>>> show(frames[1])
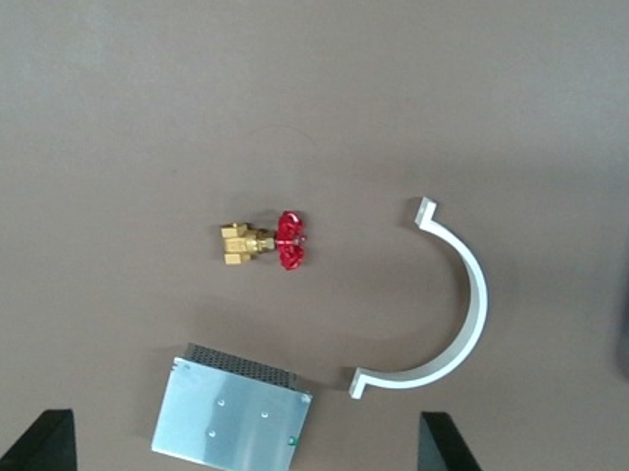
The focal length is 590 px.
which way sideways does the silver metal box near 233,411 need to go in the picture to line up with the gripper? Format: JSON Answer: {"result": "right"}
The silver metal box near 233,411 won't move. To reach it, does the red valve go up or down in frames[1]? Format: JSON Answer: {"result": "down"}
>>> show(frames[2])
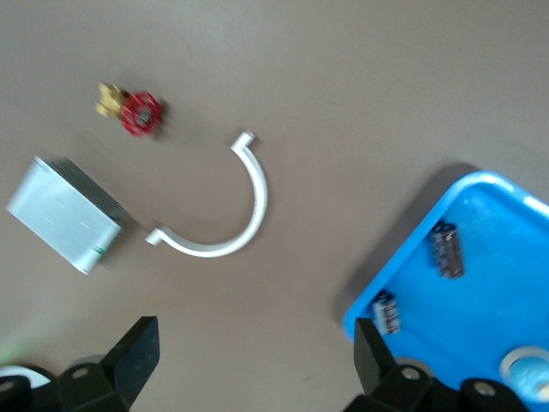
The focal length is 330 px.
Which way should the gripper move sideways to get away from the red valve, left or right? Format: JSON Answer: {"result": "right"}
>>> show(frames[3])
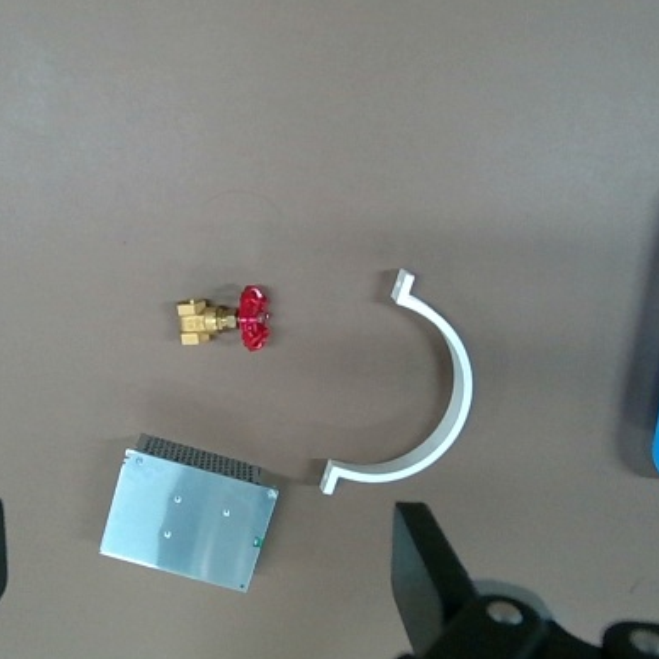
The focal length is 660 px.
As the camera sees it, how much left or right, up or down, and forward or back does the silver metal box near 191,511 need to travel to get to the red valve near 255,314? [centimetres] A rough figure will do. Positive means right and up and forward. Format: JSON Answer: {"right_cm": 5, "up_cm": 16, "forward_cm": -3}
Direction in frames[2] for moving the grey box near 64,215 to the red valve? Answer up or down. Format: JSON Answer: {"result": "up"}
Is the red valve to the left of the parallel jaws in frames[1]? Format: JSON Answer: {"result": false}
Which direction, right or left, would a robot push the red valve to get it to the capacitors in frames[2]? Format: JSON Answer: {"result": "right"}
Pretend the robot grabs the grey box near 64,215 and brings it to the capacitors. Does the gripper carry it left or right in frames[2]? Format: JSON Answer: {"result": "right"}
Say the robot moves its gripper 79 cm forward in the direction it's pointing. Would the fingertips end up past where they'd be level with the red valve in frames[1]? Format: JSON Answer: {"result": true}
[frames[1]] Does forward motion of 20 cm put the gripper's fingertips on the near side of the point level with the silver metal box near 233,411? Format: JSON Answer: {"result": true}
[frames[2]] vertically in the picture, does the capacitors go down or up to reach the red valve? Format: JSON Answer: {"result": "up"}
